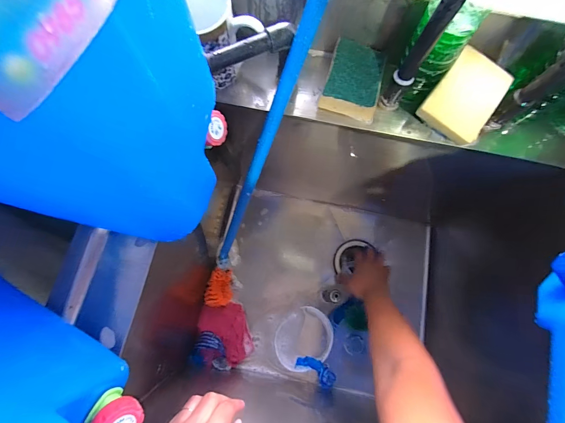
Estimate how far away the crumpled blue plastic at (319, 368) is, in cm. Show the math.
Edge pixels: (297, 358), (333, 386)
Real size: about 10.2 cm
Size in the image = sqrt((333 - 297)^2 + (386 - 358)^2) = 46 px
Focal length: about 280 px
Distance from the camera = focal length * real size / size in the image = 280 * 10.2 / 46 = 62.1 cm
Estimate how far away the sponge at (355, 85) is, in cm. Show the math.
Edge pixels: (365, 44), (343, 115)
Real size: about 10.4 cm
Size in the image = sqrt((365 - 343)^2 + (115 - 44)^2) = 74 px
Distance from the camera = focal length * real size / size in the image = 280 * 10.4 / 74 = 39.4 cm
